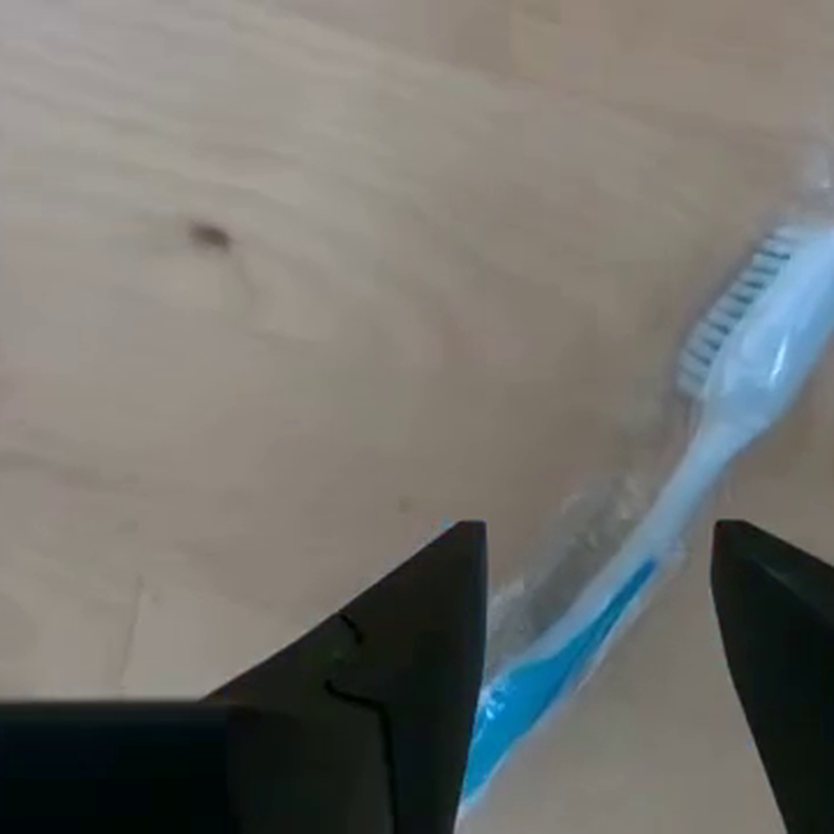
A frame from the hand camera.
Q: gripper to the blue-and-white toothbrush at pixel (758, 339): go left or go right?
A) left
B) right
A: B
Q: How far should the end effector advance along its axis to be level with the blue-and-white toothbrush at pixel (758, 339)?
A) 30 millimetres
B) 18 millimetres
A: B
